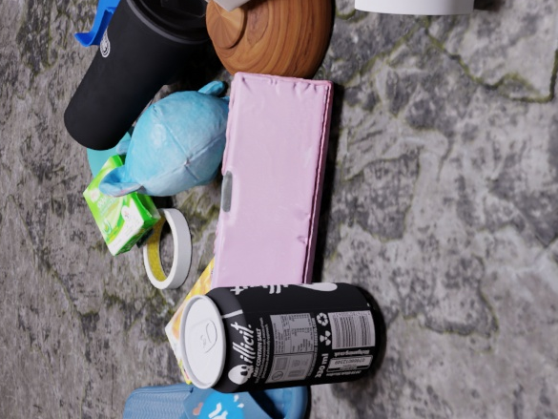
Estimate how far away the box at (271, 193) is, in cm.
77.9
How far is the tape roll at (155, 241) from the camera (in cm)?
102.9
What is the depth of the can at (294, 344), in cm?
69.3
